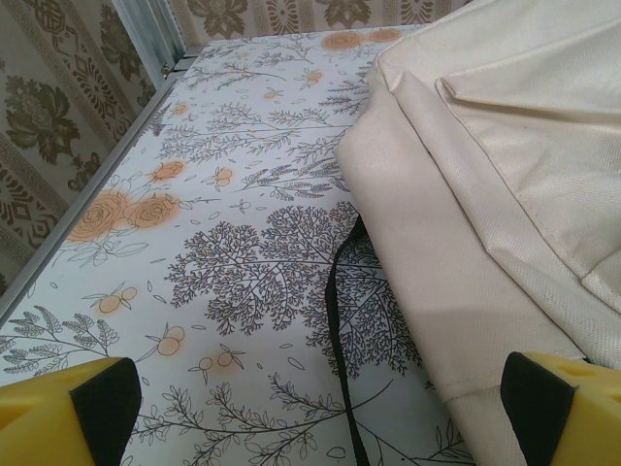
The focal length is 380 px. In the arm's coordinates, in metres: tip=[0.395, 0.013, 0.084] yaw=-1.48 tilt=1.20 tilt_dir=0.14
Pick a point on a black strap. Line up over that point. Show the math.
Black strap: at (337, 320)
Going straight down, the gripper lands at: (344, 442)
Gap right in the image: about 0.000 m
Gap up in the image: about 0.051 m
Image right, in the arm's axes = (cos(yaw), sin(yaw)) = (cos(-1.48), sin(-1.48)) = (0.091, -0.996)
Image up, in the arm's axes = (-sin(yaw), cos(yaw)) = (0.996, 0.091)
Move = gap right * image right + gap up * image up = 0.000 * (0.091, -0.996) + 0.051 * (0.996, 0.091) = (0.051, 0.005) m
Target = tip + move = (0.395, 0.013) + (0.051, 0.005) = (0.446, 0.018) m
Distance to move = sqrt(0.051^2 + 0.005^2) = 0.051 m
Lined up to begin with (within 0.02 m)? 0.051 >= 0.02, so no
